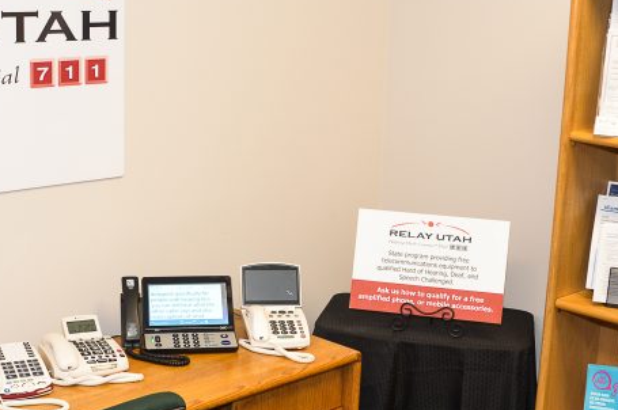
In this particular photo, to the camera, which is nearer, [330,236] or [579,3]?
[579,3]

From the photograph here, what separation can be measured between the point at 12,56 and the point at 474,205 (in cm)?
169

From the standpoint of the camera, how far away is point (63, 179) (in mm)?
3049

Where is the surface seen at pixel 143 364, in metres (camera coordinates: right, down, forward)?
(-0.46, 0.44, 3.01)

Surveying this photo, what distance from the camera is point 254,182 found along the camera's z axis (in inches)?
142

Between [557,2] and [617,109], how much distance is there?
0.57 m

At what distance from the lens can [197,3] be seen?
10.8 ft

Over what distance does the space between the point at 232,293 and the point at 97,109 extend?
79 centimetres

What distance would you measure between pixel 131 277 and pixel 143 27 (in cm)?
73

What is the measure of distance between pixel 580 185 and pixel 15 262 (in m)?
1.64

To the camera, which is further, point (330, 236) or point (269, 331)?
point (330, 236)

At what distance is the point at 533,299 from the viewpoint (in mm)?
3702

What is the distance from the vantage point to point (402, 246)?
346 cm

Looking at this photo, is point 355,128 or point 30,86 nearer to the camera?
point 30,86

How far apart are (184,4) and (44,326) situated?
1.04 meters

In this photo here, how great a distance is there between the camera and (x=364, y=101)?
3918 millimetres

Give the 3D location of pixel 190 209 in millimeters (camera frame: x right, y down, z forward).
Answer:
(-374, 15, 3419)

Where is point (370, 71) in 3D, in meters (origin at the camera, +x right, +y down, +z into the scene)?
(0.22, -0.48, 3.91)

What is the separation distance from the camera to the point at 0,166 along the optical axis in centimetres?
291

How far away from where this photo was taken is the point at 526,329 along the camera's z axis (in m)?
3.53

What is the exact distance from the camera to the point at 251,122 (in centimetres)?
354
